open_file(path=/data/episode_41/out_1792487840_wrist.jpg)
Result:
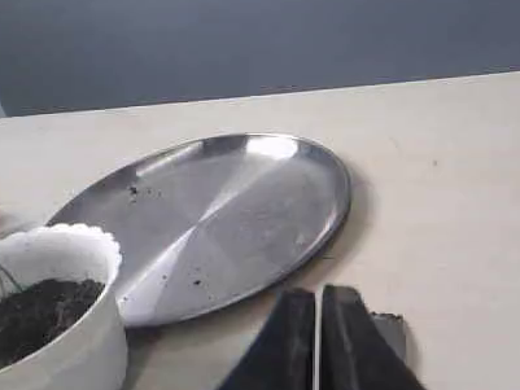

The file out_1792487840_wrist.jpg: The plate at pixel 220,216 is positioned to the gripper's left.
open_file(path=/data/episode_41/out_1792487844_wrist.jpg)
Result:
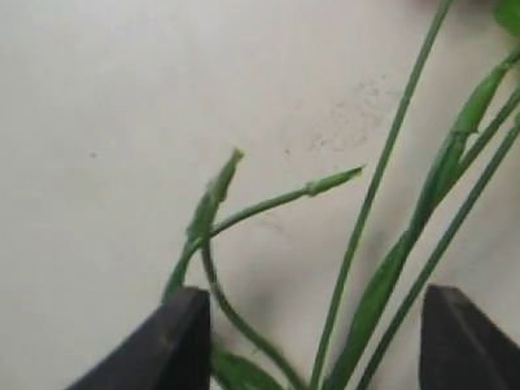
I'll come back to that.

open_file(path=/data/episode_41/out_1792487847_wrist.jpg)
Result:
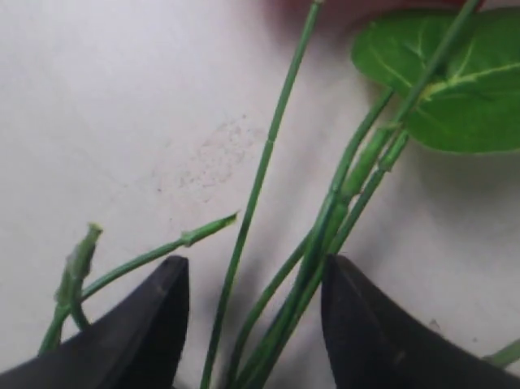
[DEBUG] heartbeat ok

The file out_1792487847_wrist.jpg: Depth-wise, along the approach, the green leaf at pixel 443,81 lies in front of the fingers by 9 mm.
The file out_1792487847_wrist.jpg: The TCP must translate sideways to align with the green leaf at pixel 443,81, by 51 mm right.
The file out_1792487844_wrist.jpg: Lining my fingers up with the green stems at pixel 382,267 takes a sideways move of 22 mm right.
